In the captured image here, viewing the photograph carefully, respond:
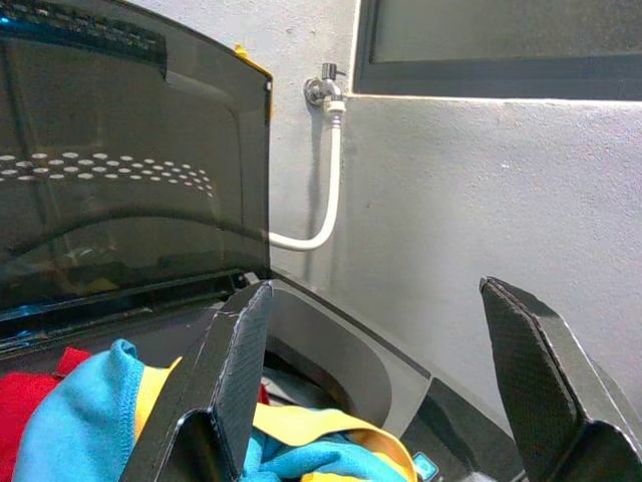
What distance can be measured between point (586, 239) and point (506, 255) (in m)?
0.122

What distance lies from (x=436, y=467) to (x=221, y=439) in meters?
0.304

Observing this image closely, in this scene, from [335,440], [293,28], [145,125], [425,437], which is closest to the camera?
[335,440]

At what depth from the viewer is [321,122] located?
0.842m

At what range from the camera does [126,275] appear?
0.461 metres

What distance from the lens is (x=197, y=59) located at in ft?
1.487

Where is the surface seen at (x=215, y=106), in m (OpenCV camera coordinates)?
(-0.130, -0.156, 0.483)

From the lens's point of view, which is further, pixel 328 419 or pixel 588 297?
pixel 588 297

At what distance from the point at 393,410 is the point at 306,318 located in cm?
17.9

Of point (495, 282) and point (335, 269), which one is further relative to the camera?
point (335, 269)

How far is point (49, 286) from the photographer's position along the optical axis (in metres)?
0.408

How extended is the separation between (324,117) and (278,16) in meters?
0.202

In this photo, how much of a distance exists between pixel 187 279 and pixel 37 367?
17.5 cm

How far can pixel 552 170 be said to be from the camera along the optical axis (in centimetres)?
62.0

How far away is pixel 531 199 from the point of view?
646 mm

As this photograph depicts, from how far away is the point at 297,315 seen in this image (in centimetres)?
52.6

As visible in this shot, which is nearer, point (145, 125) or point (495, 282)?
point (495, 282)

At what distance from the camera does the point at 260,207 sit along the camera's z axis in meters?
0.563

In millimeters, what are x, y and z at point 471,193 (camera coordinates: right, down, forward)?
(260, -79, 716)

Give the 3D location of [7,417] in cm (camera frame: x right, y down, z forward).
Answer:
(-26.1, 14.8, 33.2)

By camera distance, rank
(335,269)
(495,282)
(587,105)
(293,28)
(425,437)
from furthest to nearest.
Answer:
(335,269), (293,28), (587,105), (425,437), (495,282)

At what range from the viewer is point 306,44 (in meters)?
0.786

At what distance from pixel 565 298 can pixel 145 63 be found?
2.155 feet
